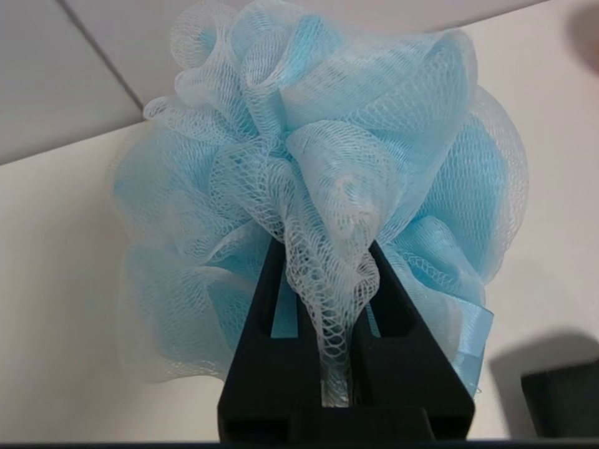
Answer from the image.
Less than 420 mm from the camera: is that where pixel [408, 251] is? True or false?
True.
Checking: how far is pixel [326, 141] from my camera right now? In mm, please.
132
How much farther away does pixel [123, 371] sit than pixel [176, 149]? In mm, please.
118
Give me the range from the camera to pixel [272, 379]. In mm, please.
94
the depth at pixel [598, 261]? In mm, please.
292
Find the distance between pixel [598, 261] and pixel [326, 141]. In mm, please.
264
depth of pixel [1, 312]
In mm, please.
295
